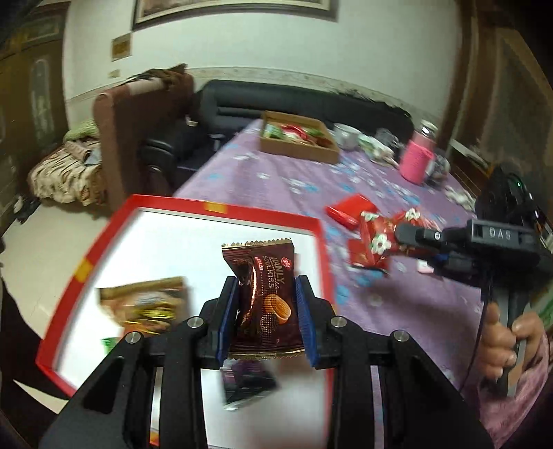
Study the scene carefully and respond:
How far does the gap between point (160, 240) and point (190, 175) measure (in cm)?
104.0

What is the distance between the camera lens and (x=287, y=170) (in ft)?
1.396

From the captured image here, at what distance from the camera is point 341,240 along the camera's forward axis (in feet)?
0.944

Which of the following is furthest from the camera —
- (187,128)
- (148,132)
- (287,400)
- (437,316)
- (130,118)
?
(187,128)

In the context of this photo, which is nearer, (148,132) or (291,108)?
(148,132)

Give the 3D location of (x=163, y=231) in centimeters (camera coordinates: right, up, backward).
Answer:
(-13.0, -0.6, -24.8)

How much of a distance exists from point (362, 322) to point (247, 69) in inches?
73.77

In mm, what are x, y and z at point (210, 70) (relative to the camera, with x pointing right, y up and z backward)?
(-482, 1346, -1433)

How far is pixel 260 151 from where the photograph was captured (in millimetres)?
475

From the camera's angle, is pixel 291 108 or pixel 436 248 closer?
pixel 436 248

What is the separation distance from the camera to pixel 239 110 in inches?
55.06

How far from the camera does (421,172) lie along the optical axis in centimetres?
47.0

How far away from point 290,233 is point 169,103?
147.7 cm

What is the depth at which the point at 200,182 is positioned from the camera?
0.346 meters

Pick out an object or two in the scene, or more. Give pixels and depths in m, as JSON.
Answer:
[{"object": "pink-sleeved bottle", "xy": [416, 159], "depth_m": 0.456}, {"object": "gold-and-brown packet", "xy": [149, 304], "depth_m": 0.135}, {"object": "dark packet", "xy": [247, 384], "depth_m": 0.130}, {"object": "brown biscuit packet", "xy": [264, 296], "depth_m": 0.105}, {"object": "red-rimmed box", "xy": [214, 209], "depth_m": 0.265}, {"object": "flowered purple tablecloth", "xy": [300, 180], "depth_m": 0.406}]

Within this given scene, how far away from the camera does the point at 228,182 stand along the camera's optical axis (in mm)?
356

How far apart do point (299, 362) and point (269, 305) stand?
0.097 m

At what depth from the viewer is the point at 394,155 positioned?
0.578m
